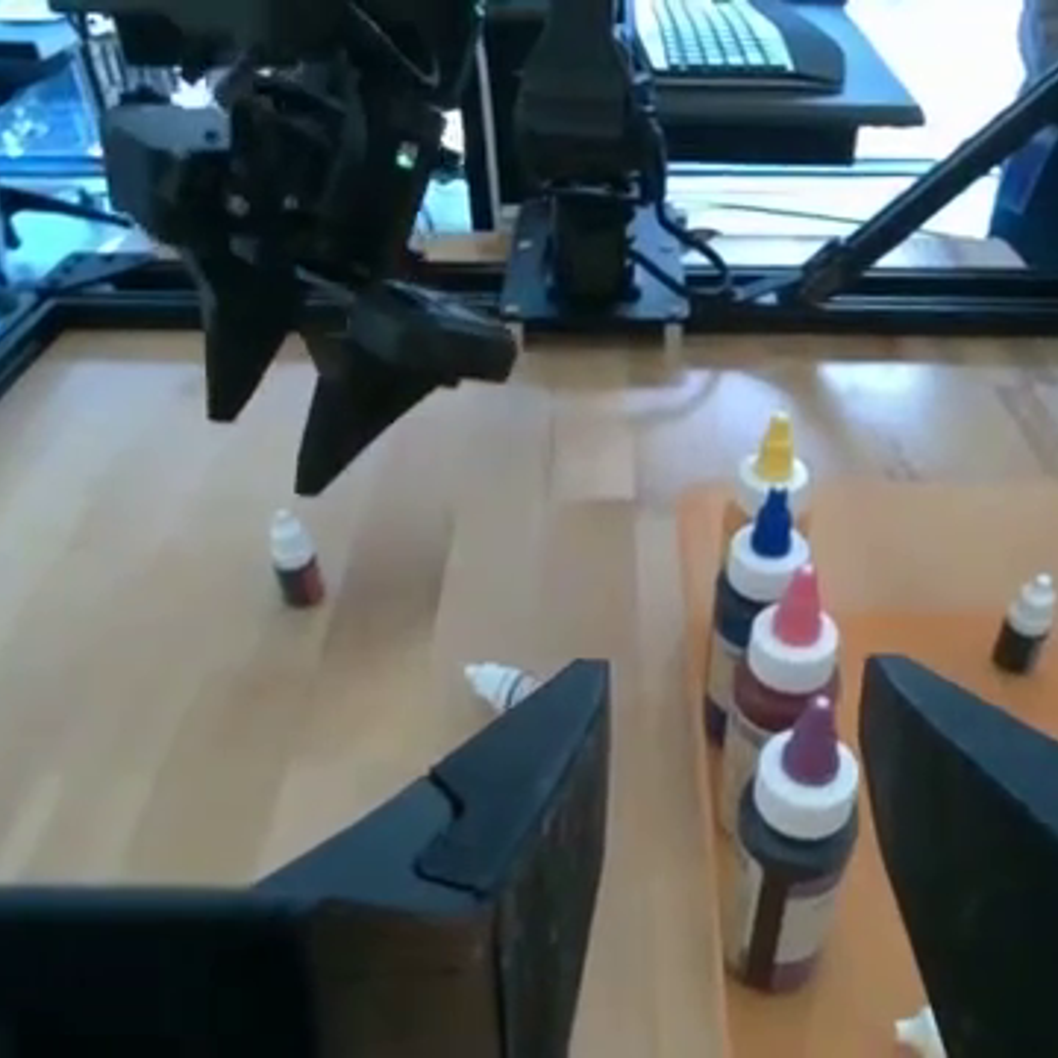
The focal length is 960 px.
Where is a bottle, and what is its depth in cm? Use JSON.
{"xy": [794, 836], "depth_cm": 25.7}
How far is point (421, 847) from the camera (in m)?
0.06
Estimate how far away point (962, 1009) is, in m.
0.08
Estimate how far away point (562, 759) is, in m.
0.08
